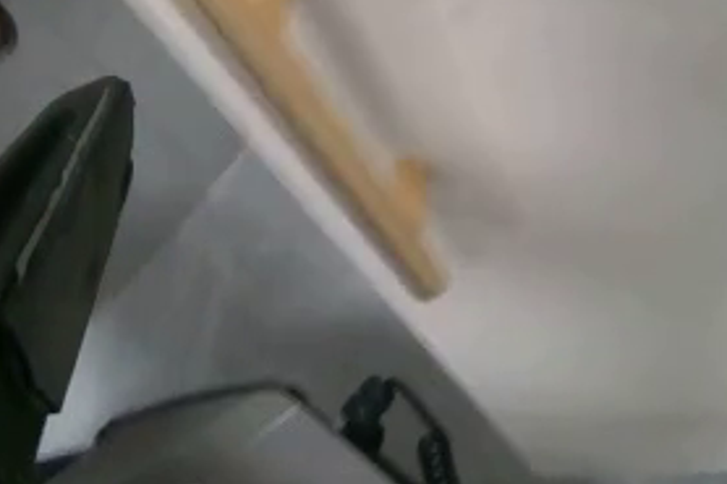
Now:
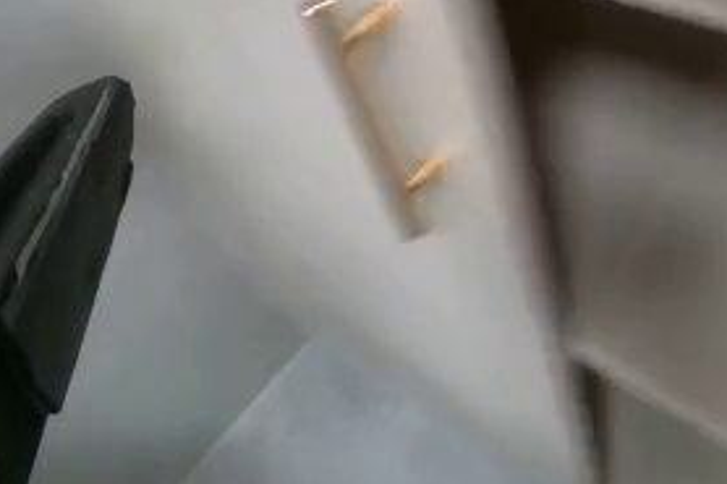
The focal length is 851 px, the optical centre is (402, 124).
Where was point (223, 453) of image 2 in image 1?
[234, 172]
